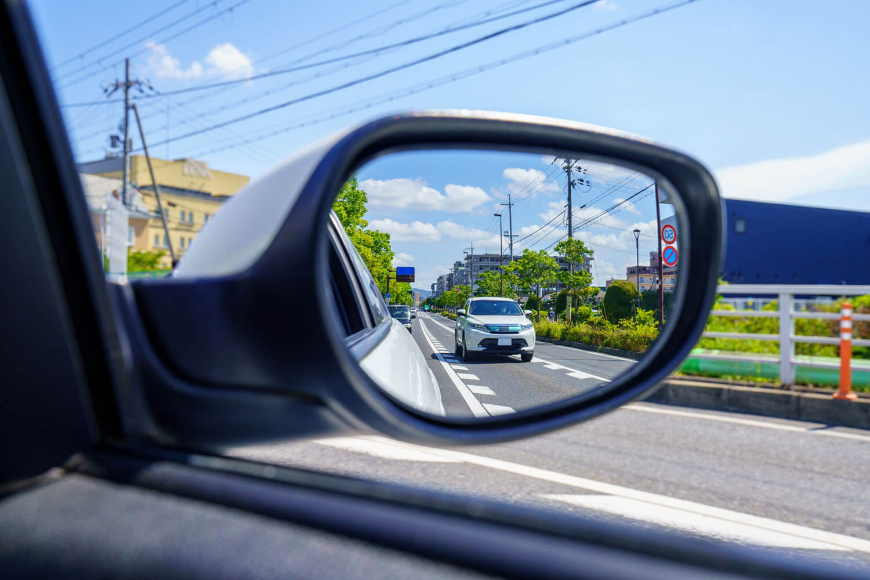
> What is the longest dimension of the mirror housing located at (x=288, y=267)?
Best guess, 250 mm.
> how far away is the mirror housing located at (x=288, y=267) from the camera in this shot
Looks like 291 mm.
